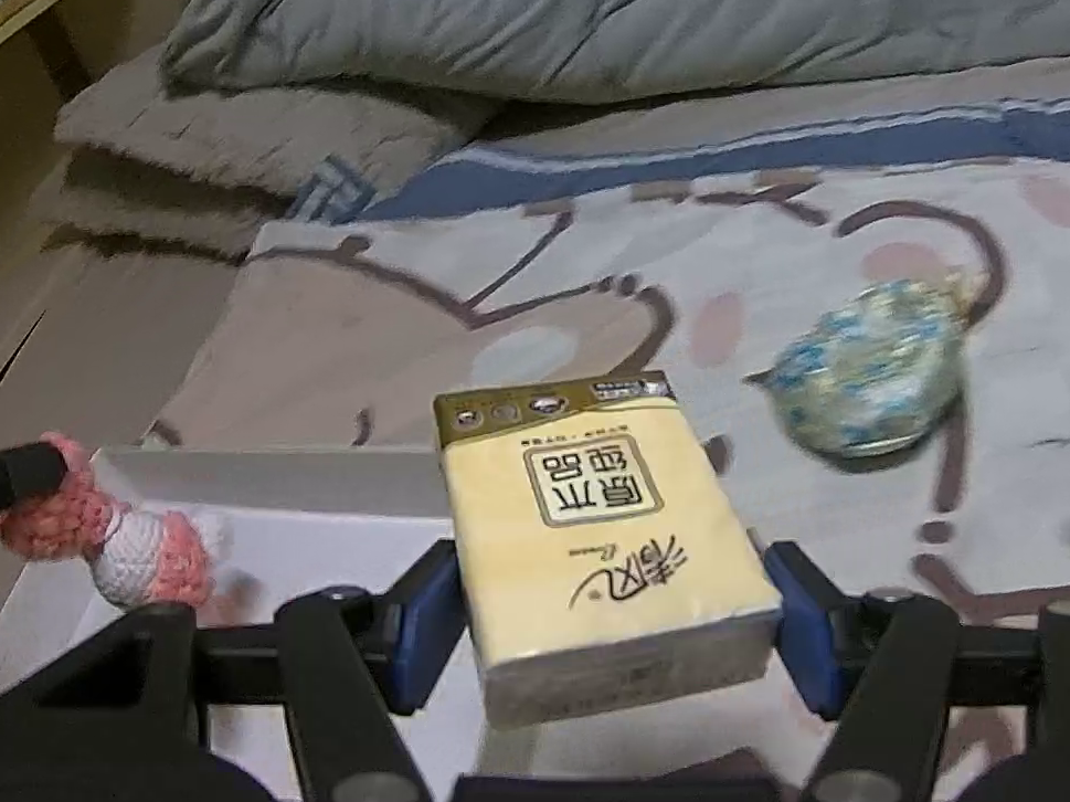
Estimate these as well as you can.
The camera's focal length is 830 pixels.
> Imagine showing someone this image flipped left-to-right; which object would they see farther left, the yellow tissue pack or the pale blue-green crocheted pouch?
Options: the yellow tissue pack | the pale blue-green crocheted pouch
the pale blue-green crocheted pouch
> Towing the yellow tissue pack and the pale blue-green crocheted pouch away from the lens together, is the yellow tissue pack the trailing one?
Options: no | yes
yes
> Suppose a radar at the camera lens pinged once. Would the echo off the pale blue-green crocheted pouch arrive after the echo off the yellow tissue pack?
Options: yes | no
yes
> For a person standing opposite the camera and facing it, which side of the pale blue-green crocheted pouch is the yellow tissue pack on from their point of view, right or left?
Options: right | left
right
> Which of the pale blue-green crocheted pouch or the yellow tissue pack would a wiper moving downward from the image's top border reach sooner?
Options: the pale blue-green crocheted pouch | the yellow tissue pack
the pale blue-green crocheted pouch
